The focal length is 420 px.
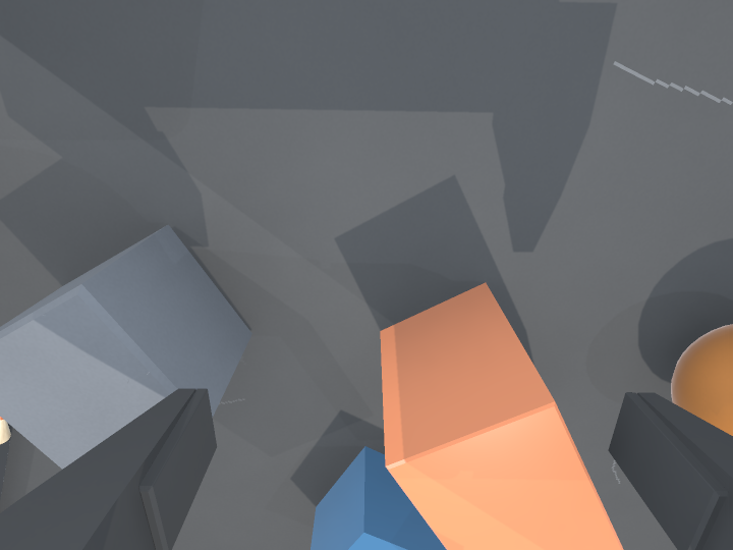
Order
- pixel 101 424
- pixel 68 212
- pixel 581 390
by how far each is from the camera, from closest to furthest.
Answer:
1. pixel 101 424
2. pixel 68 212
3. pixel 581 390

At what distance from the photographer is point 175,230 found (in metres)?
0.113

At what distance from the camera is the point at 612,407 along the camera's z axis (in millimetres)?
137

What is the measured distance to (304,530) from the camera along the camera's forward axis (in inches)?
6.46

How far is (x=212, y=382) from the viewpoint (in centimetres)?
9.9

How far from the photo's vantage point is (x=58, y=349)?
8.2 centimetres

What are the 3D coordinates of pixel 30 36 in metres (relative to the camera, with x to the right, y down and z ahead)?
(-0.076, -0.054, 0.094)

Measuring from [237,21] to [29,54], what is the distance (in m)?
0.049

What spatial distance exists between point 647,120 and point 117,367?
0.132m

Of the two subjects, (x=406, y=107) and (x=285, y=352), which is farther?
(x=285, y=352)

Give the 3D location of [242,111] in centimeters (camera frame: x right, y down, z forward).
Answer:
(-3.0, -3.9, 10.0)

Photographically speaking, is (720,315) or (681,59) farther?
(720,315)

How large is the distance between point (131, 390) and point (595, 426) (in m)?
0.140

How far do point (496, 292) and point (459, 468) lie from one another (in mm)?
55

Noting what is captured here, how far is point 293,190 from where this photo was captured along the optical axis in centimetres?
10.8

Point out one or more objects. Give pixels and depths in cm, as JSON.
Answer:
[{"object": "block", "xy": [483, 435], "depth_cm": 7.6}]

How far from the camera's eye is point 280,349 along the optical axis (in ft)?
0.422

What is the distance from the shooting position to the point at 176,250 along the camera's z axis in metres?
0.109
